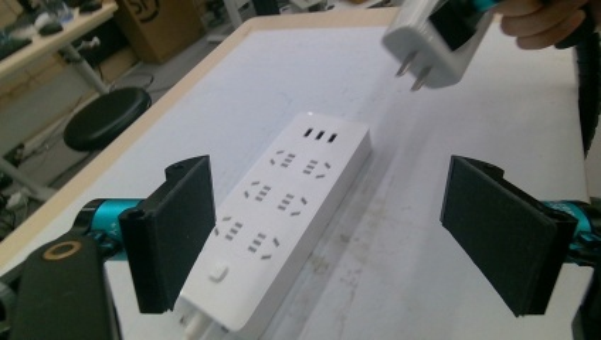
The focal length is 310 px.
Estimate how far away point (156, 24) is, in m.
2.35
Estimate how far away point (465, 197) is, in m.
0.10
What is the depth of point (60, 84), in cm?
160.1
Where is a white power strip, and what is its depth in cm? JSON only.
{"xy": [277, 210], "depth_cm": 25.8}
